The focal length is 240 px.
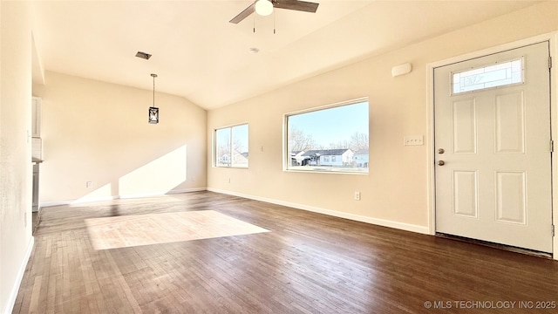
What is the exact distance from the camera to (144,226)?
367 cm

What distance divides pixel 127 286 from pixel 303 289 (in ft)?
4.50

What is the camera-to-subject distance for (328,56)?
13.1ft

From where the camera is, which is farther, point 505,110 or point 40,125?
point 40,125

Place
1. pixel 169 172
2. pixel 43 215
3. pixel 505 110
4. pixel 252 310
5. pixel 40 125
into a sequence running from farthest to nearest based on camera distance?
pixel 169 172, pixel 40 125, pixel 43 215, pixel 505 110, pixel 252 310

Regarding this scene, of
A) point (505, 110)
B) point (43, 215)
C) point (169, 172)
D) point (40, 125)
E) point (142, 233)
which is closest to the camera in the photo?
point (505, 110)

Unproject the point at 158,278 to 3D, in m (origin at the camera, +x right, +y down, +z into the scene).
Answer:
(-1.01, 1.01, 2.04)

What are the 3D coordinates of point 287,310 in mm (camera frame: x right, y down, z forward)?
(54, 1002, 1604)

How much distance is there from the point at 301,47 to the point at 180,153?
16.4 ft

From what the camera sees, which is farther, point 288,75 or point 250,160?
point 250,160

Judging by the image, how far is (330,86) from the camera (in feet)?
14.4

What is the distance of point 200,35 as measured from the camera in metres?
3.86

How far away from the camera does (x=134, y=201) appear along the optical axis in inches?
233

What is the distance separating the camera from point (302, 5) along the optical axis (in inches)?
99.3

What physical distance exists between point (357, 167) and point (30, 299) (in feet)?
13.0

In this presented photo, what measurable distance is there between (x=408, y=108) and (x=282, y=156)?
8.82ft

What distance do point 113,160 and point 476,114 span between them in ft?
24.0

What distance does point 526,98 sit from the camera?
8.30ft

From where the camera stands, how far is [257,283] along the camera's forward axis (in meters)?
1.95

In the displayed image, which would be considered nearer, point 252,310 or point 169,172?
point 252,310

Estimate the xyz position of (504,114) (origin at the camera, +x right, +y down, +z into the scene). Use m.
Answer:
(2.44, -0.46, 2.65)

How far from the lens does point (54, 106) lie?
5418 mm

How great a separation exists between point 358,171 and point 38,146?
619cm
